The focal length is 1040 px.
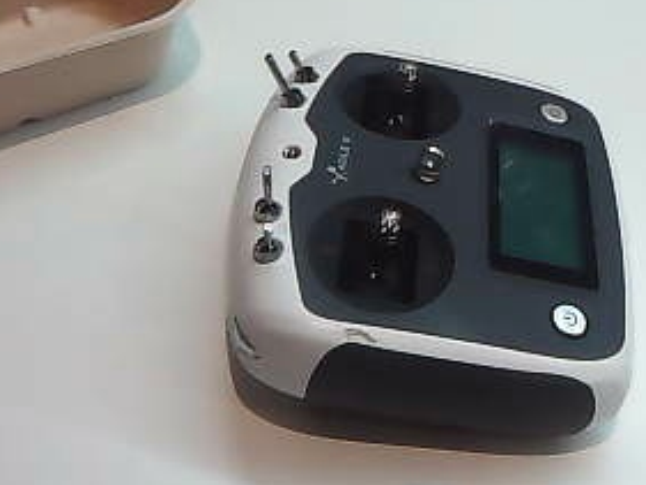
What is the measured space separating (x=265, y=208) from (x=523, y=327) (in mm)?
103

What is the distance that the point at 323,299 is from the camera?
1.203 ft

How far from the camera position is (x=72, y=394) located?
16.07 inches

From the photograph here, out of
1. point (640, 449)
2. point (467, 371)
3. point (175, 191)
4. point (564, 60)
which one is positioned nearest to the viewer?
point (467, 371)

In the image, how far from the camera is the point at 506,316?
373 millimetres

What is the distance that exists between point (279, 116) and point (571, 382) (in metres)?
0.16

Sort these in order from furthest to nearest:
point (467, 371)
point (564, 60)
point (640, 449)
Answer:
point (564, 60), point (640, 449), point (467, 371)

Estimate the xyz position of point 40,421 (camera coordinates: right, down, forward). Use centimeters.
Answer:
(-9.8, 6.2, 40.1)

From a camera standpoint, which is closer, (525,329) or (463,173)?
(525,329)

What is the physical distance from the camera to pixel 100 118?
0.51 metres

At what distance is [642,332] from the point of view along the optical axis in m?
0.43

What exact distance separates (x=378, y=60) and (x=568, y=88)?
13.2cm

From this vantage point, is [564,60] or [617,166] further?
[564,60]

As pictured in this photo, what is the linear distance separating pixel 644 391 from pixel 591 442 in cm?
3.4

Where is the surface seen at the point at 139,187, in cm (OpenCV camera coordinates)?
(-8.0, -2.5, 48.1)

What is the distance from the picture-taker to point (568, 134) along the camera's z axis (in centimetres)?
44.7

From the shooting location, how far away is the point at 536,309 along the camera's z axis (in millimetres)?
377

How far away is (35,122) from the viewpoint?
50.7cm

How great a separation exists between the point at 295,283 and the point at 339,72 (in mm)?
118

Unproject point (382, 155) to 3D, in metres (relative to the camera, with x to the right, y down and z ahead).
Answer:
(0.023, -0.034, 0.415)

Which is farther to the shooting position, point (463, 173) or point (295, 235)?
point (463, 173)

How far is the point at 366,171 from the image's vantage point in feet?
1.34

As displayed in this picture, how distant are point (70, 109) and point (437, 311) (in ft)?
0.76
